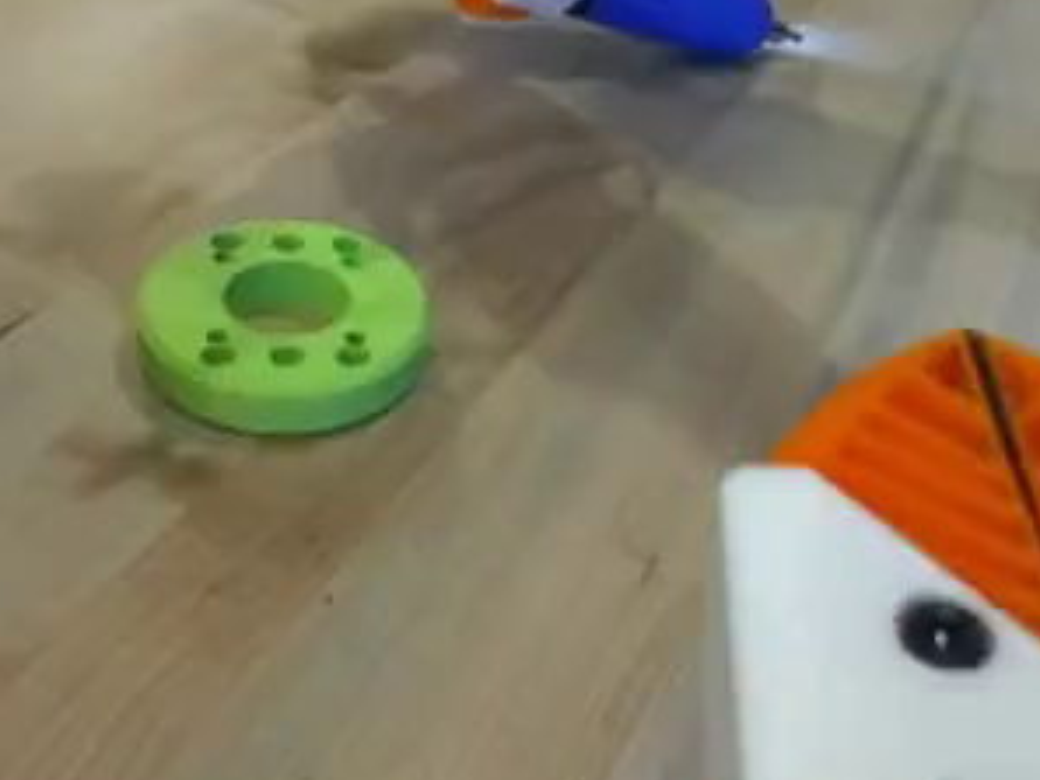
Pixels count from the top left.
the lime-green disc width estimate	83mm
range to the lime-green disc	412mm
